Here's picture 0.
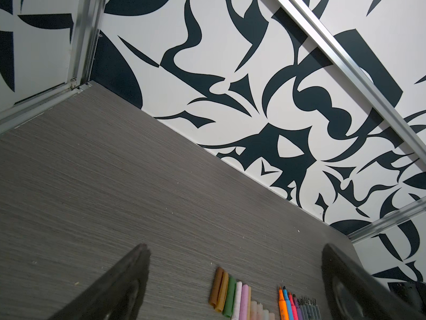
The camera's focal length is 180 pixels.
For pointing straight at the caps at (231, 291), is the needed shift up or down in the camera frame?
down

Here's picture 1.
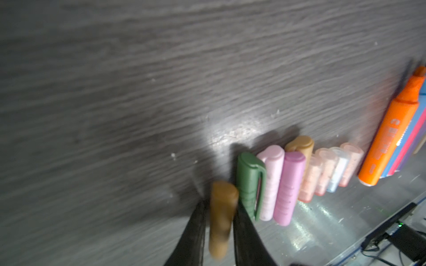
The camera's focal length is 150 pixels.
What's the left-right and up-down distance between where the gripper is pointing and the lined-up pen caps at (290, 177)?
right by 0.045 m; up by 0.021 m

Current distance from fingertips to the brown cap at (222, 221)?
0.010 m

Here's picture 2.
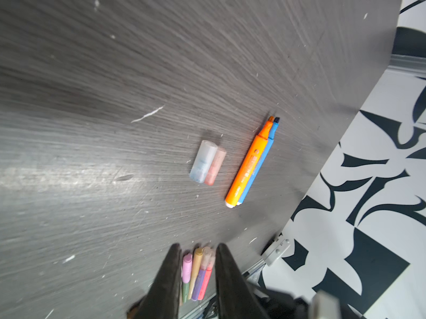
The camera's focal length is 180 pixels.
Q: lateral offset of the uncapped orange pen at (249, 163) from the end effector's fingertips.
right by 0.068 m

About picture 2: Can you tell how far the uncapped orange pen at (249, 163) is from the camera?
0.226 m

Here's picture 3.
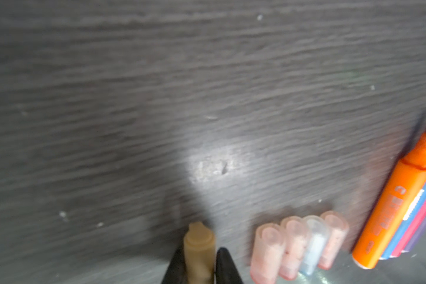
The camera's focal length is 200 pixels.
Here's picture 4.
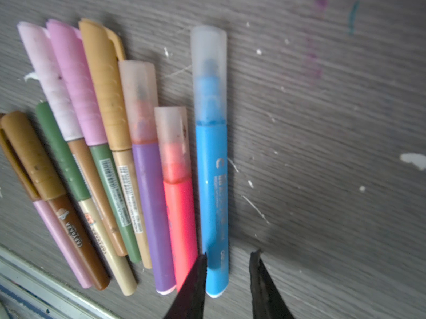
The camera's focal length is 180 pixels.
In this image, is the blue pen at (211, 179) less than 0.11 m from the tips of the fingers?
yes

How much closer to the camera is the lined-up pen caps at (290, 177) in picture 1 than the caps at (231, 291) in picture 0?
0.240 m

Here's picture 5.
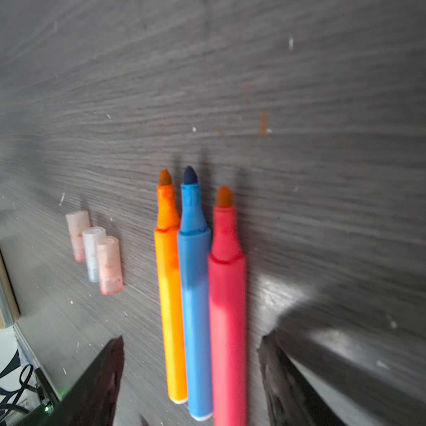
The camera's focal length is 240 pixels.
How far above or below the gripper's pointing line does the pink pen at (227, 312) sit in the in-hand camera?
up by 0.010 m

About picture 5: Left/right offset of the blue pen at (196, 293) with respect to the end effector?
right by 0.002 m

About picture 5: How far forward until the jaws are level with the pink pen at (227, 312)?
0.009 m

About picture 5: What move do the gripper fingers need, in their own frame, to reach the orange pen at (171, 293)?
left by 0.010 m; up by 0.001 m; forward by 0.027 m

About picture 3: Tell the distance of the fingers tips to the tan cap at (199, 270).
0.012 m

